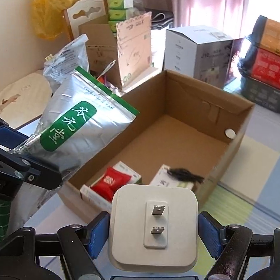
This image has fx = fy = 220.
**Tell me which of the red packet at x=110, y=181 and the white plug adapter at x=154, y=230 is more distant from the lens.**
the red packet

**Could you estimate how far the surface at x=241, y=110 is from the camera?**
40.5 centimeters

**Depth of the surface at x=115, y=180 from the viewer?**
36.2 centimeters

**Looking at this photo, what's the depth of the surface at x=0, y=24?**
110.7 centimeters

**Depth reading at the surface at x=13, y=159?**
12.7 centimeters

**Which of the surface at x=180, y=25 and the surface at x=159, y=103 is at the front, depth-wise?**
the surface at x=159, y=103

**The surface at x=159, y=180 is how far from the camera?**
39.2 centimeters

